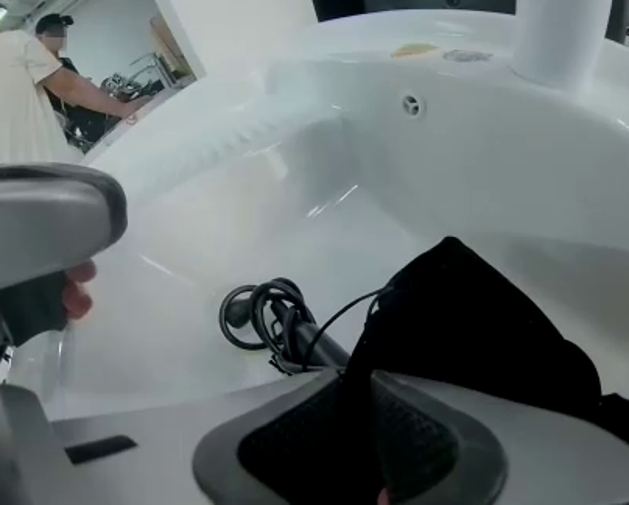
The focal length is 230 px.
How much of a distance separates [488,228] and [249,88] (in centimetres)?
38.7

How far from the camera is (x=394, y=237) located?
0.754 feet

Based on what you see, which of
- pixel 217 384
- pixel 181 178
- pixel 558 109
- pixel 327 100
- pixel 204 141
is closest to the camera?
pixel 558 109

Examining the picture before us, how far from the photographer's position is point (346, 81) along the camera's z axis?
21.0cm

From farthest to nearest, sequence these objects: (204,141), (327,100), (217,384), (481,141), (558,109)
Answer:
1. (204,141)
2. (327,100)
3. (217,384)
4. (481,141)
5. (558,109)

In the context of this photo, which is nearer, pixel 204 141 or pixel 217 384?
pixel 217 384

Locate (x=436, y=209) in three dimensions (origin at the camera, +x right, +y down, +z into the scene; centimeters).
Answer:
(11.3, -4.1, 19.8)

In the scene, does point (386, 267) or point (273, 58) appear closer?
point (386, 267)

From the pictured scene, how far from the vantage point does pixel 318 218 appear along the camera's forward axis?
0.878ft

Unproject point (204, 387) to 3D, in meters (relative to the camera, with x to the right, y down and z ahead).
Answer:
(-0.109, 0.128, 0.205)

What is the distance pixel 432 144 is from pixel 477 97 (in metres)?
0.055

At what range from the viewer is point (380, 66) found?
0.545ft

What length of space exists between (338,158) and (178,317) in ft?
0.823

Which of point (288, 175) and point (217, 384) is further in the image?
point (288, 175)

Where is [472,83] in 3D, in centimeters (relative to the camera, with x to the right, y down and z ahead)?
(9.7, -11.1, 11.1)

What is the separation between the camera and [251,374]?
0.195 meters

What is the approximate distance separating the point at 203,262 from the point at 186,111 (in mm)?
253

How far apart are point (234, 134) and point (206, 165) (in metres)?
0.077

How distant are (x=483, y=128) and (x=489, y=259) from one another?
0.365 feet

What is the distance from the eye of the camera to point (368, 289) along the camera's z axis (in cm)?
21.1

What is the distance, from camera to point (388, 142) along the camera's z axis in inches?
8.19

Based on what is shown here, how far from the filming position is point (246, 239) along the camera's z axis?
256 millimetres

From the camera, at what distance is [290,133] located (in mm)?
236
